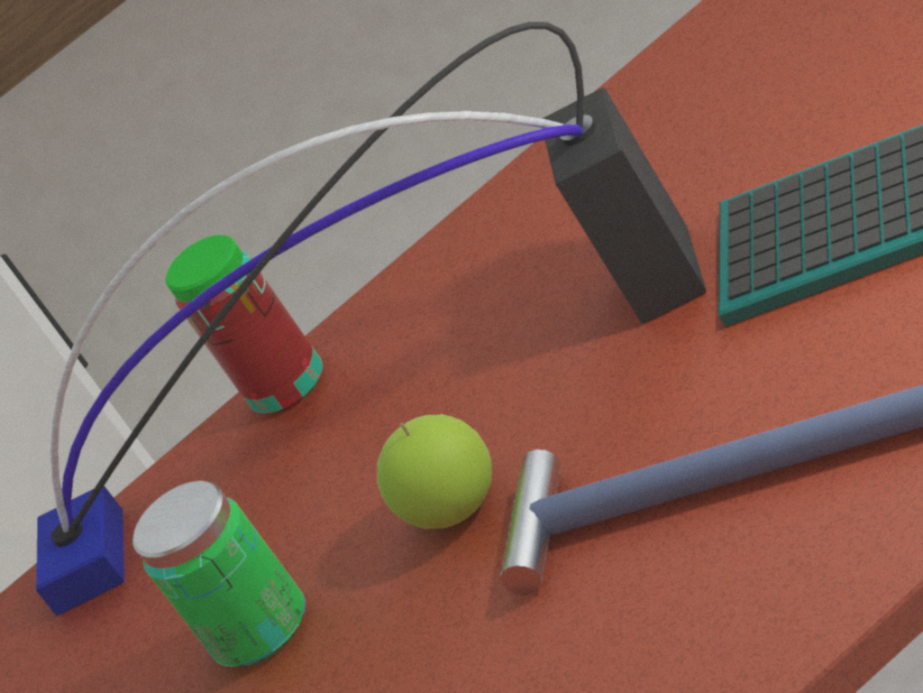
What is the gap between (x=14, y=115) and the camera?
5241 millimetres

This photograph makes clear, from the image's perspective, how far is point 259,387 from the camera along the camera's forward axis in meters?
2.390

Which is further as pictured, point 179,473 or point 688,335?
point 179,473

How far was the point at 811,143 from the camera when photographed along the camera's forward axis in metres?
2.329

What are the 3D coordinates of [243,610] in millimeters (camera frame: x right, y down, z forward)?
(-144, 174, 2162)

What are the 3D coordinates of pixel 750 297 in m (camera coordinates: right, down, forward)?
(0.195, -0.033, 2.201)

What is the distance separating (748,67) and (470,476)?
1.509 ft

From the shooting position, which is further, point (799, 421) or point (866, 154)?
point (866, 154)

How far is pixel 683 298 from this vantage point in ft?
7.396

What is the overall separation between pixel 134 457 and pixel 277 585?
0.949 m

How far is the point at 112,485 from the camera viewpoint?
3146mm

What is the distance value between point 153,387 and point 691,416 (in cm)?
230.8

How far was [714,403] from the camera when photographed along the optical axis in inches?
84.92

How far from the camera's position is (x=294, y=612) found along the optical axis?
2.189 meters

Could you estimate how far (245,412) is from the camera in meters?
2.434

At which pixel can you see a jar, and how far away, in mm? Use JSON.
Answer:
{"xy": [248, 330], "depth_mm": 2362}

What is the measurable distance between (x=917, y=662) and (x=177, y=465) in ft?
3.600
